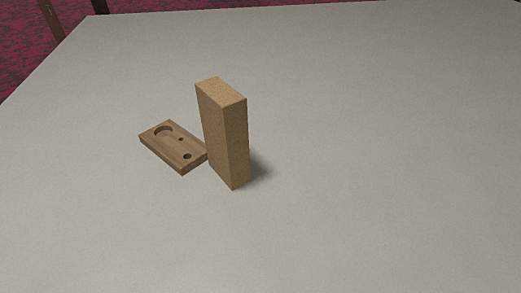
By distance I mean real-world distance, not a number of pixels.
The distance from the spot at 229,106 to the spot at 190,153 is 125 millimetres.
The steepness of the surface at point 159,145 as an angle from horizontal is 1°.
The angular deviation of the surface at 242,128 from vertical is 0°.
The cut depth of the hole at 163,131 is 8 millimetres.
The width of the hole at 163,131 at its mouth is 25 millimetres.
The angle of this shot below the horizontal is 41°.
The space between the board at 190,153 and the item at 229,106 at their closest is 8 millimetres.
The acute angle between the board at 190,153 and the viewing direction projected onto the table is 47°.
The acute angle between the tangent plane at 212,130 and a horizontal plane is 90°.
